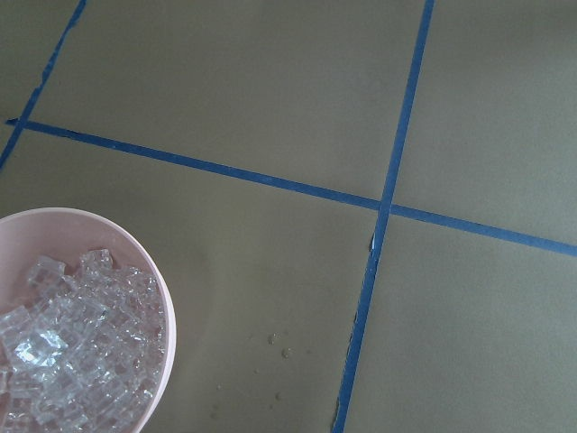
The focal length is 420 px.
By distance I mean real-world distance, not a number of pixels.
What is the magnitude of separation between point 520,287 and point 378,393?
16.2 centimetres

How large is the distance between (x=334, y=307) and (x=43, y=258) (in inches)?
10.37

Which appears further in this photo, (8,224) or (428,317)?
(428,317)

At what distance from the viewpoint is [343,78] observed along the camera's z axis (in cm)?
45.3

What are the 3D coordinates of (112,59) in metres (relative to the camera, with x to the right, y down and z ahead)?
(-0.203, -0.177, 0.476)

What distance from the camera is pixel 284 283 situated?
392 millimetres

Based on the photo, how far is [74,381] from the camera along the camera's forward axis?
324mm

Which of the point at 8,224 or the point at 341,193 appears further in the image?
the point at 341,193

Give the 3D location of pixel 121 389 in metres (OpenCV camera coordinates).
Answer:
(-0.132, 0.137, 0.327)

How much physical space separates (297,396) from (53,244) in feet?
0.817

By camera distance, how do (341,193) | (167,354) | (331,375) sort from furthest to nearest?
(341,193)
(331,375)
(167,354)

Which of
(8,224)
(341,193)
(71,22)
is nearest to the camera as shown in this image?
(8,224)

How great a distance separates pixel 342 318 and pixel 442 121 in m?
0.227

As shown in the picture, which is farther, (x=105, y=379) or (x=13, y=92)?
(x=13, y=92)

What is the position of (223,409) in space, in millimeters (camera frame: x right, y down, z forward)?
(-58, 170, 363)

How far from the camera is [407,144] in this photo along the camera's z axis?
42.6cm

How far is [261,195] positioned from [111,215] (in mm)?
153

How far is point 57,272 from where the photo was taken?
0.371m

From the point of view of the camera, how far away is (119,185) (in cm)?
43.0

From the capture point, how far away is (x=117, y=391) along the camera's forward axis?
32.6 centimetres

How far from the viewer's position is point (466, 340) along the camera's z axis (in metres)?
0.369

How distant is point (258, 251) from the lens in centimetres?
40.2

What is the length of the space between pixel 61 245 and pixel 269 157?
8.21 inches
